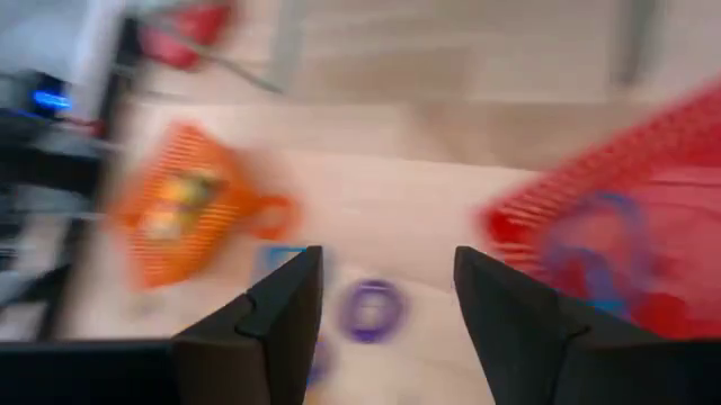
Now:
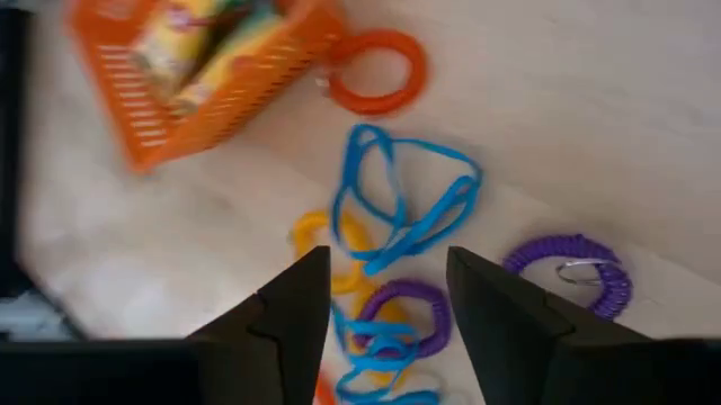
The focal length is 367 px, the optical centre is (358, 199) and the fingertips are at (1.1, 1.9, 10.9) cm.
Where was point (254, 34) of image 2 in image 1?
[209, 207]
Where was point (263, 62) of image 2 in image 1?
[209, 218]
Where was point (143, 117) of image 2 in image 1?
[151, 259]
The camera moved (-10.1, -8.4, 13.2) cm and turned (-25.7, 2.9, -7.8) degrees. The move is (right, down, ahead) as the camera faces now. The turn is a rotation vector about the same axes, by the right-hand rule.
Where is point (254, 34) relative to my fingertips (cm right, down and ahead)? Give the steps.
Match in image 1: (209, 207)
Lens distortion: small
With the camera's turn undone = (209, 207) rotated by (25.7, -2.9, 7.8) degrees = (181, 5)
Disparity in x = 181 - 254 = -73 px
Pixels from centre = 181 - 358 = -177 px
Depth = (focal length × move right - pixels from centre × move ahead) / disparity = (367 × (-10.1) - (-177) × 13.2) / (-73) = (-3706.7 - (-2336.4)) / (-73) = -1370.3 / (-73) = 18.8 cm
Right of the camera ≈ -5.4 cm
Down from the camera ≈ -8.6 cm
Offset = (right, down, depth) - fingertips = (-5.4, -8.6, 18.8) - (1.1, 1.9, 10.9) = (-6.5, -10.5, 7.9) cm
Between the fingers? no
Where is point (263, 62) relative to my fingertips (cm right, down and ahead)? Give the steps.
Match in image 1: (209, 218)
Lens distortion: small
With the camera's turn undone = (209, 218) rotated by (25.7, -2.9, 7.8) degrees = (182, 18)
Disparity in x = 182 - 263 = -81 px
Pixels from centre = 182 - 358 = -176 px
Depth = (focal length × move right - pixels from centre × move ahead) / disparity = (367 × (-10.1) - (-176) × 13.2) / (-81) = (-3706.7 - (-2323.2)) / (-81) = -1383.5 / (-81) = 17.1 cm
Right of the camera = (x - centre x) × depth / focal length = (263 - 358) × 17.1 / 367 = -4.4 cm
Down from the camera = (y - centre y) × depth / focal length = (62 - 199) × 17.1 / 367 = -6.4 cm
Offset = (right, down, depth) - fingertips = (-4.4, -6.4, 17.1) - (1.1, 1.9, 10.9) = (-5.5, -8.3, 6.2) cm
Between the fingers? no
